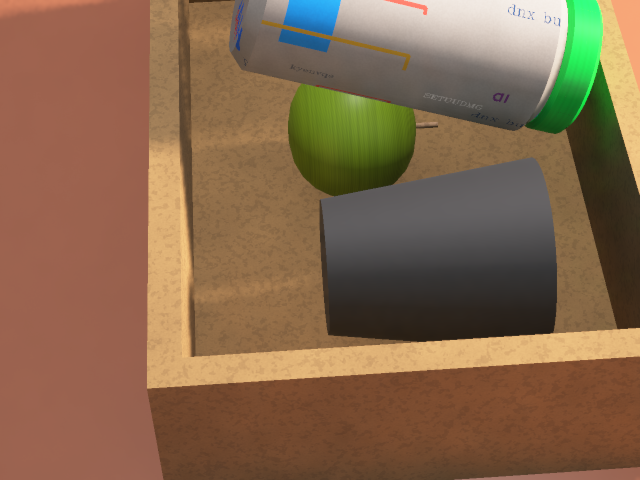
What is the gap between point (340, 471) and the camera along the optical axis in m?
0.539

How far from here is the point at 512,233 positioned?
1.748 ft

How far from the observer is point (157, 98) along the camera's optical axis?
581mm

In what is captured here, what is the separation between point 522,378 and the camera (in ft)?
1.642

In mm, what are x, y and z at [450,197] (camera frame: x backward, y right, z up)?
(-544, 50, 16)

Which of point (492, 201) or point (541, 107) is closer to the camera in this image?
point (492, 201)

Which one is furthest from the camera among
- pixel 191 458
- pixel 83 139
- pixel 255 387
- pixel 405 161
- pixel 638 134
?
pixel 83 139

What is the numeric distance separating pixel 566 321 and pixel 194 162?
0.186 m

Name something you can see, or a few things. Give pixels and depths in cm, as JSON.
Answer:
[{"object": "jar", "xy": [433, 54], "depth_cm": 55.5}]

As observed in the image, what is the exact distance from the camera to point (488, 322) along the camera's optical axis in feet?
1.779

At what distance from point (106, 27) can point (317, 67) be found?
201 millimetres

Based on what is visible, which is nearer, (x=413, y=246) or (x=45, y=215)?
(x=413, y=246)

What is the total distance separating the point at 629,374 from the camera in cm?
50.3

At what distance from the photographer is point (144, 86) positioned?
694 millimetres

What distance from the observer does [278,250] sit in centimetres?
62.2

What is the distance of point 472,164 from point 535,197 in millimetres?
118

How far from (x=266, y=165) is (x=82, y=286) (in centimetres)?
10.4

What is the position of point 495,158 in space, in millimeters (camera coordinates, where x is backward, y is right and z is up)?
(-656, 81, 38)
